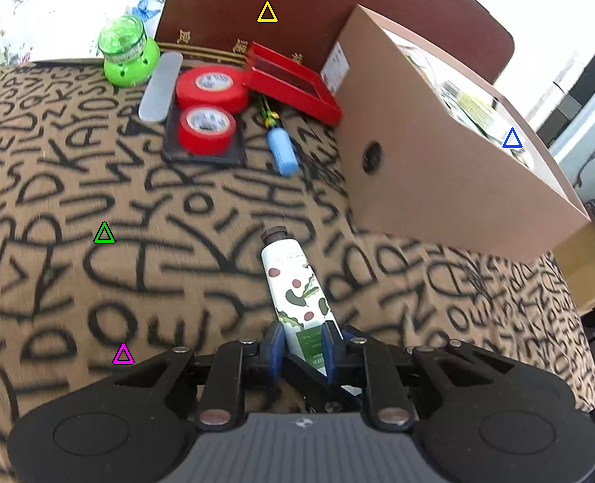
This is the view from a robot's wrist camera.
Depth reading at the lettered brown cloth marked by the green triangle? It's roughly 6.2 inches from the lens.
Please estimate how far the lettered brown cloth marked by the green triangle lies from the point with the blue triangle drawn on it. approx 15.7 inches
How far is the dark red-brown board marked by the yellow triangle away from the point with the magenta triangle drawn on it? I'd say 14.6 inches.
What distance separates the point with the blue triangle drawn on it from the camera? It's about 10.6 inches away.
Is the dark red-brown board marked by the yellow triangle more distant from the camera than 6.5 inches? Yes.
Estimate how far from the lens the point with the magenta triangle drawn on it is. It's 4.9 inches away.
